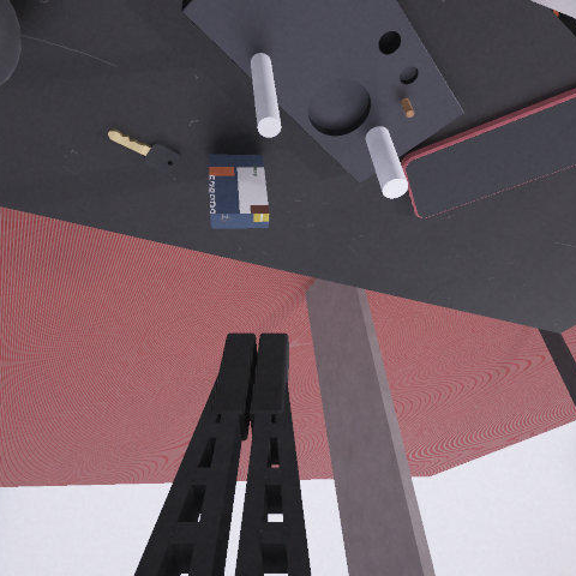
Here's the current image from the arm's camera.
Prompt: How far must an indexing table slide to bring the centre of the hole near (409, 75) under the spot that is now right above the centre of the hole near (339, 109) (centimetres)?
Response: roughly 4.8 cm

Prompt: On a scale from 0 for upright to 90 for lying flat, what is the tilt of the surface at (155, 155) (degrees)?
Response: roughly 89 deg

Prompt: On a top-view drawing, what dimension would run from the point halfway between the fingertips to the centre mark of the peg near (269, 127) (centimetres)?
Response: roughly 3.9 cm

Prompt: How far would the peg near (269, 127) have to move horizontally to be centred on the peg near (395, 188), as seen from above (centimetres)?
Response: roughly 9.7 cm

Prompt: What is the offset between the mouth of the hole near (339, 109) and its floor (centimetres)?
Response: roughly 0.7 cm

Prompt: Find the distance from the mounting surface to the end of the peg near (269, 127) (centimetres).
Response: roughly 6.1 cm

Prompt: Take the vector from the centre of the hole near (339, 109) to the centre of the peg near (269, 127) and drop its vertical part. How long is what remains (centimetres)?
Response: roughly 6.0 cm

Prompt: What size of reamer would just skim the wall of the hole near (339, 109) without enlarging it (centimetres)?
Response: roughly 4.2 cm

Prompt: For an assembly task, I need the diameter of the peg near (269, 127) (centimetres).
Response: roughly 1.2 cm

